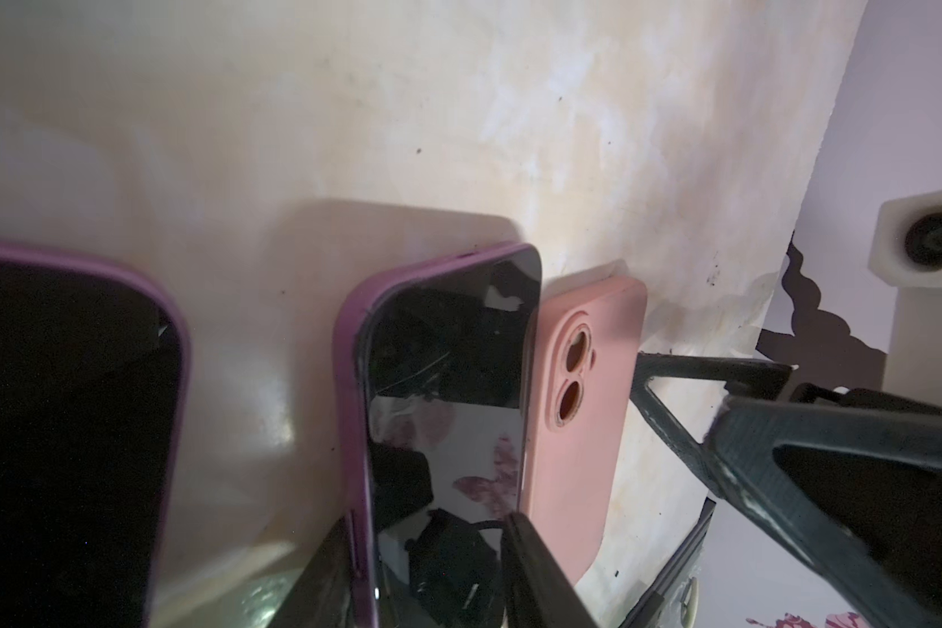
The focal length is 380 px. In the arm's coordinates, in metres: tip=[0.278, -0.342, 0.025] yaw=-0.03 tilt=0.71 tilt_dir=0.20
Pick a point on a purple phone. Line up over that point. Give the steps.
Purple phone: pixel (434, 326)
Spot straight below the gripper: (424, 542)
Gap right in the image ≈ 0.005 m
Gap up in the image ≈ 0.051 m
Image right, in the arm's axes = (cos(yaw), sin(yaw)) = (cos(-0.03), sin(-0.03)) = (1.000, -0.030)
Image up, in the arm's axes = (-sin(yaw), cos(yaw)) = (0.030, 1.000)
Move = gap right * image right + gap up * image up = 0.005 * (1.000, -0.030) + 0.051 * (0.030, 1.000) = (0.007, 0.051) m
Target = tip + move = (0.278, -0.342) + (0.007, 0.051) = (0.285, -0.291) m
Length of the move = sqrt(0.007^2 + 0.051^2) = 0.051 m
Lined up to begin with (within 0.02 m)? 0.051 >= 0.02, so no
